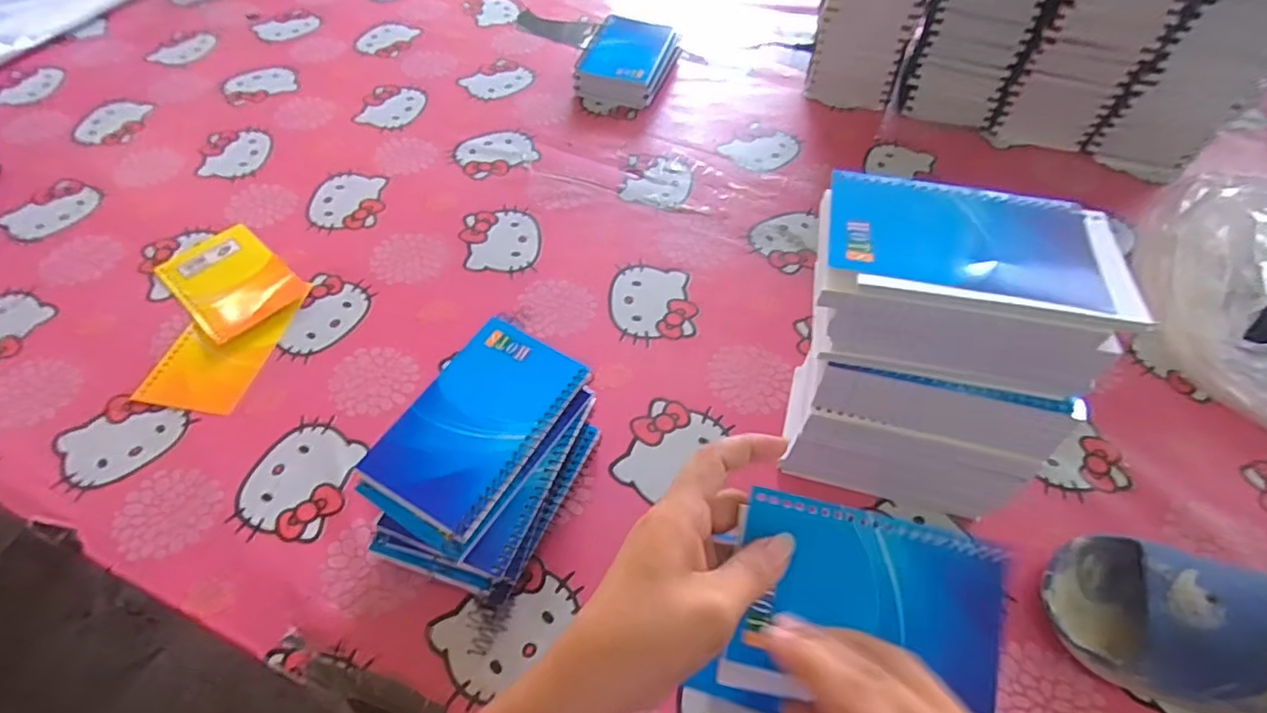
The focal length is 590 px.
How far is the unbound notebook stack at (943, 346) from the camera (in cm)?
35.9
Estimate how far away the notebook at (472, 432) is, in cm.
36.2
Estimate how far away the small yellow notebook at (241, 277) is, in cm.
49.8
